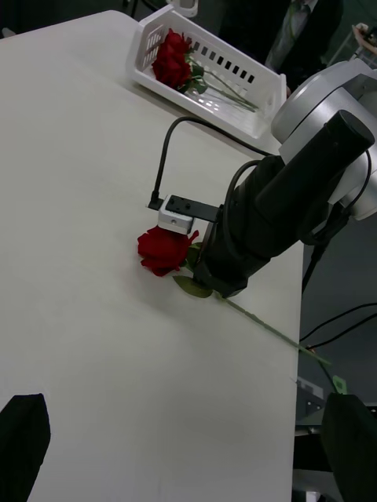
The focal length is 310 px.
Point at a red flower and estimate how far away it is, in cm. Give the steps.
Location: (161, 252)
Edge pixels: (138, 248), (186, 254)
Span in the image = sqrt((186 - 138)^2 + (254 - 248)^2) = 48 px
Actual span ≈ 6.5 cm
Depth = focal length * actual span / span in the image = 310 * 6.5 / 48 = 42.0 cm
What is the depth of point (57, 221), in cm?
41.5
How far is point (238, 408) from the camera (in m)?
0.367
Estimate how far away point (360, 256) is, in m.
2.020
